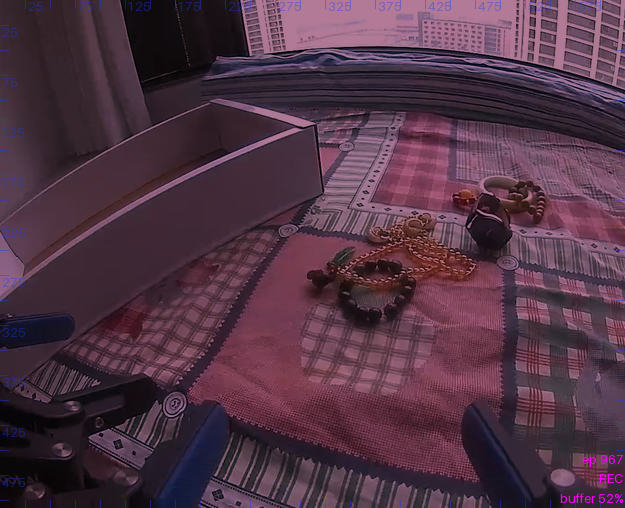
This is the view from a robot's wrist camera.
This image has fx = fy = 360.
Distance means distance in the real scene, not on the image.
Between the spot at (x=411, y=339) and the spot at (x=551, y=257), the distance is 20 cm.
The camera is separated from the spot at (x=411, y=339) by 28 cm.
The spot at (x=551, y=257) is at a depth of 33 cm.
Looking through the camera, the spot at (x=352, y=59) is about 71 cm away.
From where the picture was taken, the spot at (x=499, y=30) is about 64 cm away.
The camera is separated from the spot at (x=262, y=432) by 23 cm.
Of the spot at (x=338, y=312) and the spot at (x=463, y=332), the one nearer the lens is the spot at (x=463, y=332).
